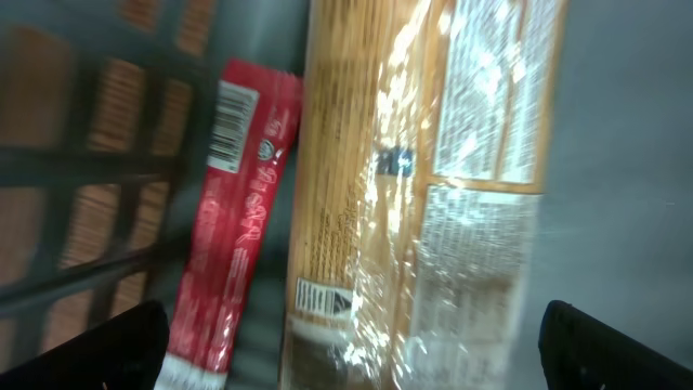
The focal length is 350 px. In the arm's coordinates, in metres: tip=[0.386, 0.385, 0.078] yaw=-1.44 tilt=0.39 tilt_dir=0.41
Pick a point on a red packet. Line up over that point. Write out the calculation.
Red packet: at (258, 103)
Going straight down, the gripper lands at: (359, 267)
Gap right in the image ~ -0.041 m
Gap up in the image ~ 0.067 m
Image right, in the arm's axes = (cos(yaw), sin(yaw)) = (cos(-1.44), sin(-1.44)) = (0.130, -0.991)
Image up, in the arm's axes = (-sin(yaw), cos(yaw)) = (0.991, 0.130)
Move = gap right * image right + gap up * image up = -0.041 * (0.130, -0.991) + 0.067 * (0.991, 0.130) = (0.061, 0.049) m
Target = tip + move = (0.386, 0.385) + (0.061, 0.049) = (0.447, 0.434) m
Distance to move = sqrt(0.061**2 + 0.049**2) = 0.078 m
Lined up before moving (within 0.02 m)? 0.078 >= 0.02, so no
